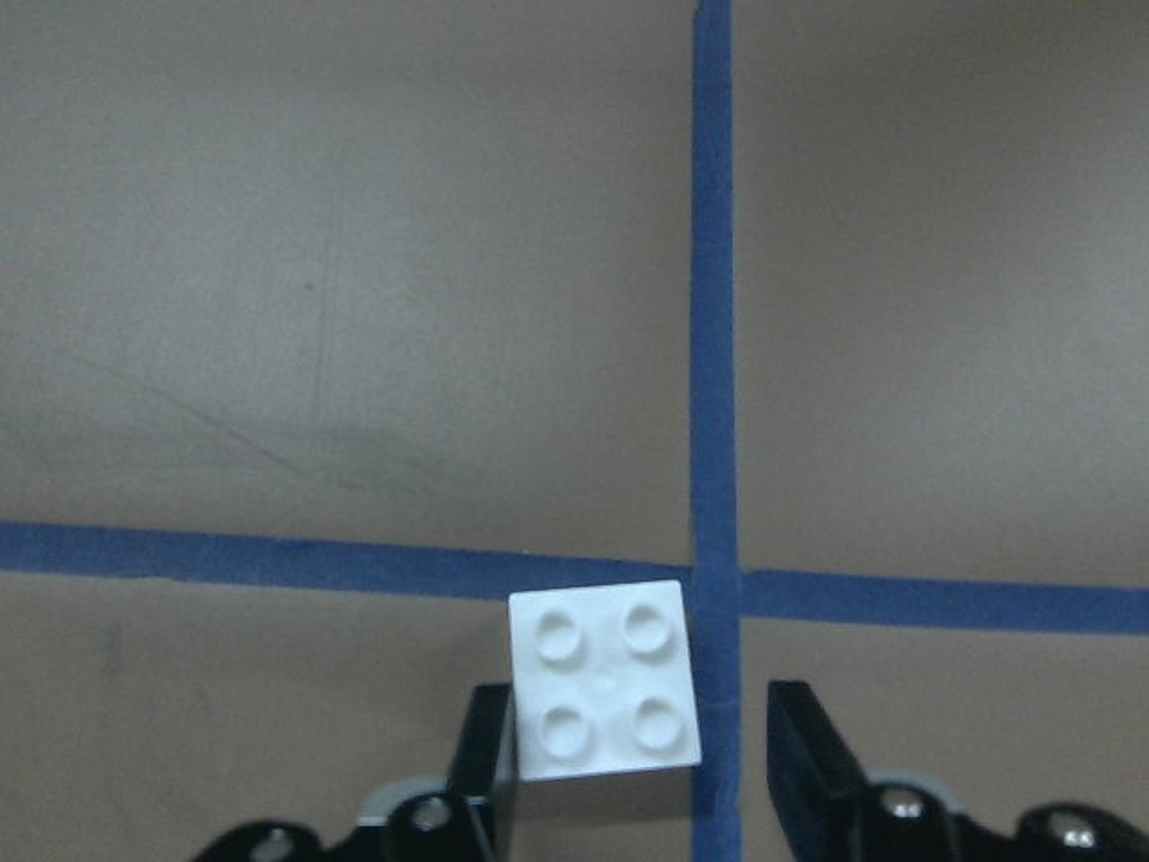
The true width of the block seen at (600, 654) is 3.2 centimeters.
